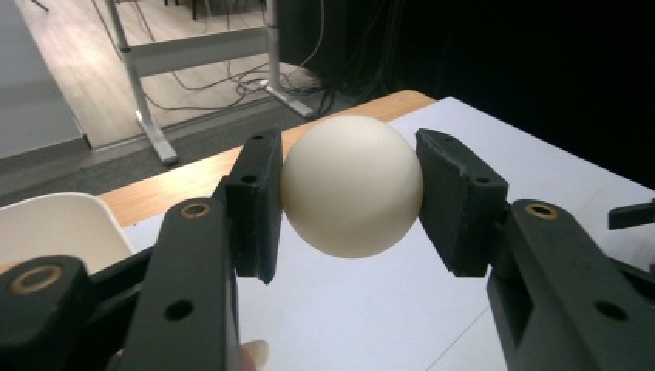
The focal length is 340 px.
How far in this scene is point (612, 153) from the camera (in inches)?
40.03

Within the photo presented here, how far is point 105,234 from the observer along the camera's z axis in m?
0.208

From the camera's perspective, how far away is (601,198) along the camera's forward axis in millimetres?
464

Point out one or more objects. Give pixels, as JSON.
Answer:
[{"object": "cream-white ball", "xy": [351, 186]}]

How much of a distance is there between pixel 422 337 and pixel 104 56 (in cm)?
311.4

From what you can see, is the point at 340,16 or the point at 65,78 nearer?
the point at 340,16

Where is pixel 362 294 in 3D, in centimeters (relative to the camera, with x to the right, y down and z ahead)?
(3.4, 10.5, 32.3)

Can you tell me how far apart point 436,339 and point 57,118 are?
184.2 cm

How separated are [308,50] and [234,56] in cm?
46.3

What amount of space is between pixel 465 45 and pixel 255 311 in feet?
4.753

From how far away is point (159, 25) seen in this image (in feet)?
10.694

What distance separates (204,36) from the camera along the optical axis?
1741 millimetres

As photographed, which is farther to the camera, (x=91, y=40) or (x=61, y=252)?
(x=91, y=40)

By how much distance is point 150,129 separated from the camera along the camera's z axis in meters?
1.709

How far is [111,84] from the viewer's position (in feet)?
7.249

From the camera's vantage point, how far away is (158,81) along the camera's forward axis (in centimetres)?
226.7

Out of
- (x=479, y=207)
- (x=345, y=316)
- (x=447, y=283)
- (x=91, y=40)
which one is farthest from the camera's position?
(x=91, y=40)

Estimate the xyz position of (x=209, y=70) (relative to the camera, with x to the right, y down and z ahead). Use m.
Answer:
(-0.873, -0.854, 2.471)
